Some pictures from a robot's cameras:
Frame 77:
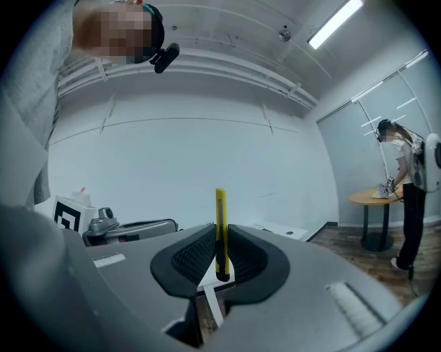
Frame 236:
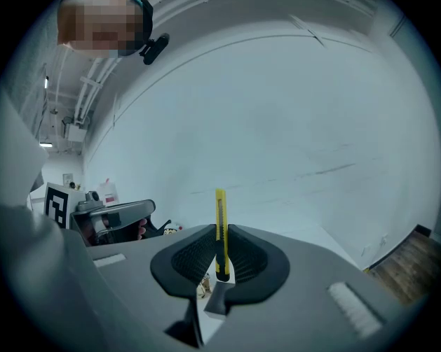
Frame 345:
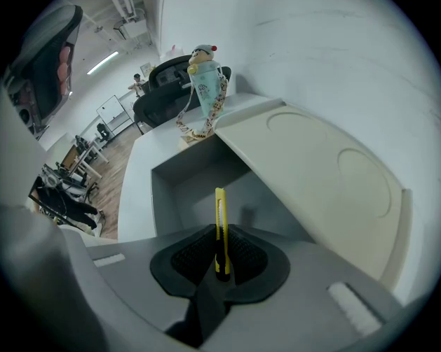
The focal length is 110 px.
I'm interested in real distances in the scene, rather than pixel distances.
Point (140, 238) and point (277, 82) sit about 2 ft from each other.
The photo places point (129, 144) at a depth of 8 ft.
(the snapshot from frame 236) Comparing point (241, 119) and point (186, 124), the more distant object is point (186, 124).
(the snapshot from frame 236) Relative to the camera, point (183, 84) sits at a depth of 2 ft.
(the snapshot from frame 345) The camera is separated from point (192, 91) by 1 ft.
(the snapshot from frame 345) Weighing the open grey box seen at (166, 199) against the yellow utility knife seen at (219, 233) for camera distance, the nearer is the yellow utility knife.
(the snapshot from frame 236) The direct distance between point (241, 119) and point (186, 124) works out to 1 ft.
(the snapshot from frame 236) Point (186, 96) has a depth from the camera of 2 ft.
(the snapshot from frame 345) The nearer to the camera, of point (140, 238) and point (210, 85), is point (140, 238).
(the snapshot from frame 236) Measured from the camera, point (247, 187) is 2 ft away.
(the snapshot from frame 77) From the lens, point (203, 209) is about 3 ft away.
